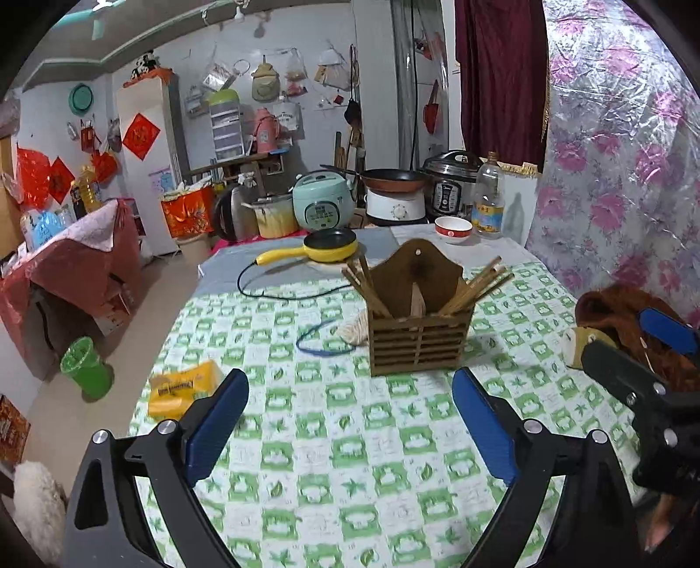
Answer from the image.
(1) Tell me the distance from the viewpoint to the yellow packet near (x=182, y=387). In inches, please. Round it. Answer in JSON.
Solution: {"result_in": 12}
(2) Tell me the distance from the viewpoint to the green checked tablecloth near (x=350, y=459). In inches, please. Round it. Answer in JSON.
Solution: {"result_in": 12}
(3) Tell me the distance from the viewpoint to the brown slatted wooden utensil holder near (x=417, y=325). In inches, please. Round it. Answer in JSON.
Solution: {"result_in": 14}
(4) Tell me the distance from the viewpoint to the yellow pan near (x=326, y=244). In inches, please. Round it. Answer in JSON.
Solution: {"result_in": 28}
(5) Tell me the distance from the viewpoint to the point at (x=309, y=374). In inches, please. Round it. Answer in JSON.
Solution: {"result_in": 16}
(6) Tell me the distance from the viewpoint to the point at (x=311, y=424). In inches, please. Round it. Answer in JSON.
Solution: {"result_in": 13}
